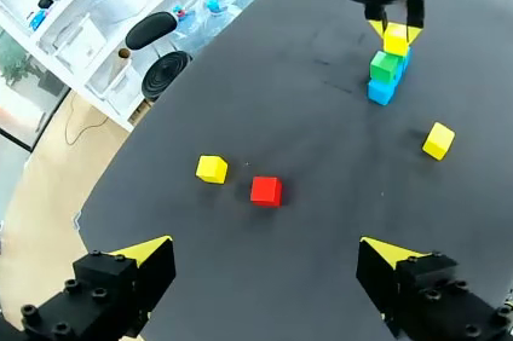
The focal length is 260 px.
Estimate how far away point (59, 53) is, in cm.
95.5
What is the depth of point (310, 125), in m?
0.358
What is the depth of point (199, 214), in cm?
35.0
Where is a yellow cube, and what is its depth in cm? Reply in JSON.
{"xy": [437, 145], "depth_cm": 25.8}
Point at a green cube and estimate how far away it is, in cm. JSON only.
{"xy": [386, 63], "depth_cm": 29.5}
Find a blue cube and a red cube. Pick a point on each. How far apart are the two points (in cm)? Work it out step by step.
Blue cube: at (380, 93), depth ≈ 32.1 cm
Red cube: at (267, 188), depth ≈ 30.5 cm
Offset in the image plane ≈ 19.9 cm
Depth offset = 32.1 − 30.5 = 1.6 cm
Total distance = √(offset in the image plane² + depth offset²) = √(19.9² + 1.6²) = 20.0 cm
